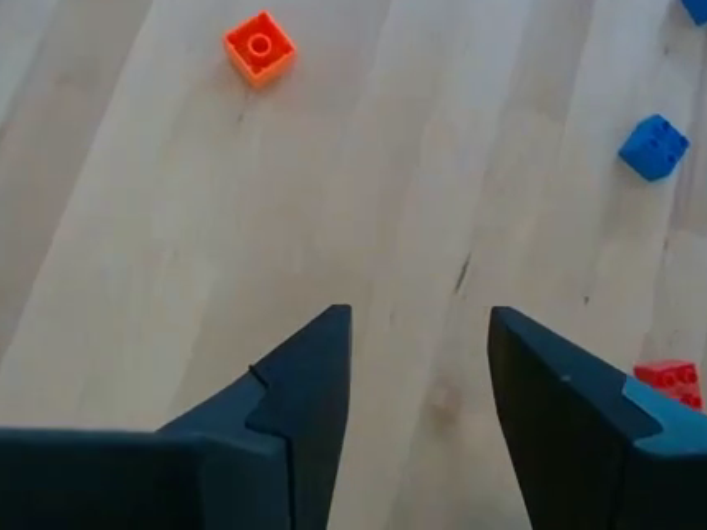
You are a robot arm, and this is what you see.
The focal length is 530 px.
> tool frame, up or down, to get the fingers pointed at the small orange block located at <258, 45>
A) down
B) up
B
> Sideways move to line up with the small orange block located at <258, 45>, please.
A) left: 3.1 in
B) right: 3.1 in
A
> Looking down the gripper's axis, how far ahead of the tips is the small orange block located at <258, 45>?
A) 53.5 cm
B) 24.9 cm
B
